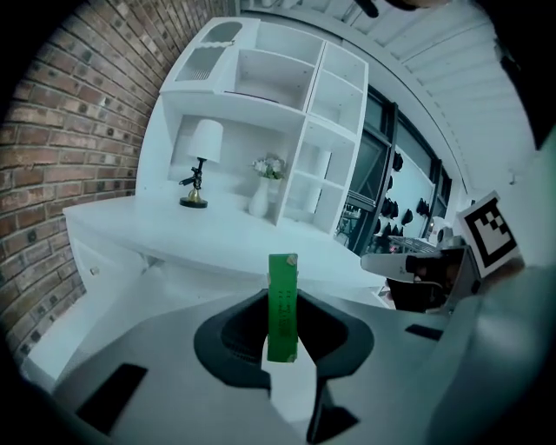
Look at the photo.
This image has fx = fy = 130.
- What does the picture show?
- A wide-angle view from a gripper holding a green rectangular object in front of a white desk with shelves, a lamp and a vase of flowers, beside a brick wall.
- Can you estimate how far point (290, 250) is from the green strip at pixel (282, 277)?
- 248 mm
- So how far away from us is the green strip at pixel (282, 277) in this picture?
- 94 mm
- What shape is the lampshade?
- A slightly tapered cylinder
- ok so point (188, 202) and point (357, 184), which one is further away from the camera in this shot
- point (357, 184)
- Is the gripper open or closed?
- The gripper is closed on a green object.
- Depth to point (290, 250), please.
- 338 mm
